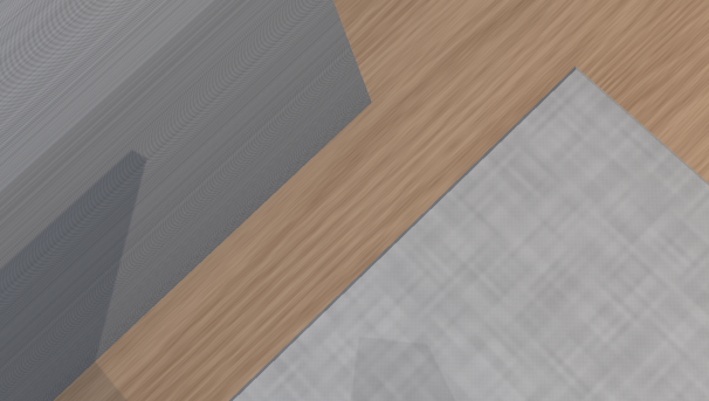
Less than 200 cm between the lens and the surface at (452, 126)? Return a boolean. True
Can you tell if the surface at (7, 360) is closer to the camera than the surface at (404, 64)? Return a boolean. True
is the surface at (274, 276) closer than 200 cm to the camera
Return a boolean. True
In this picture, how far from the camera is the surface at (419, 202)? Roughly 109.3 cm
